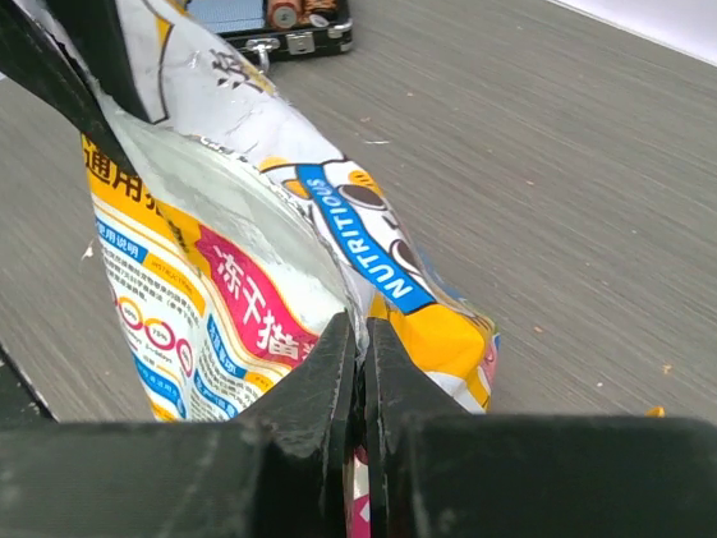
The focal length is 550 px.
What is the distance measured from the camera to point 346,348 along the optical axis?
11.7 cm

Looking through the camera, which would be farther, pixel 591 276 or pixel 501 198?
pixel 501 198

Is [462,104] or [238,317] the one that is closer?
[238,317]

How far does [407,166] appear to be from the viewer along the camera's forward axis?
0.54m

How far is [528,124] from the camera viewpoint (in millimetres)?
561

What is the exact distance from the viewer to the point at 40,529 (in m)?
0.03

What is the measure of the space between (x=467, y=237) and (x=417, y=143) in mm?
127

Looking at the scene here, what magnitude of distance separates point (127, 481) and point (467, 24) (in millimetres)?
722

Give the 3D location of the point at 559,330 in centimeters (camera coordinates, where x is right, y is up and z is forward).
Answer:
(15.7, -4.8, 42.8)

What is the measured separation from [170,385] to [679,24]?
0.67 metres

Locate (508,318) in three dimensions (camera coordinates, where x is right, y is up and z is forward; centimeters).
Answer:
(11.9, -4.0, 43.7)

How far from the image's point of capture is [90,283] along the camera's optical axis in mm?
487

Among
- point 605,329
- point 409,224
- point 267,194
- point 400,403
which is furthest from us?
point 409,224

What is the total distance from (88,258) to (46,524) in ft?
1.72

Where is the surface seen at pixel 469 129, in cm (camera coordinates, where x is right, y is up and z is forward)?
(11.4, 14.3, 56.3)

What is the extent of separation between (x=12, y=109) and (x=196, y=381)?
0.57m

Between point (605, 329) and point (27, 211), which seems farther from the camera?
point (27, 211)

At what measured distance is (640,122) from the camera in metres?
0.55

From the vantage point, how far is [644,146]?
0.53 m

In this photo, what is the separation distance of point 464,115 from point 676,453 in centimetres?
57.6

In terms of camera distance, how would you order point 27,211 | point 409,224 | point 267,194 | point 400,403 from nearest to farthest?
1. point 400,403
2. point 267,194
3. point 409,224
4. point 27,211

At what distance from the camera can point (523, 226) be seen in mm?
488

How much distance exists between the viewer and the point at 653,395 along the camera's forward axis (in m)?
0.39
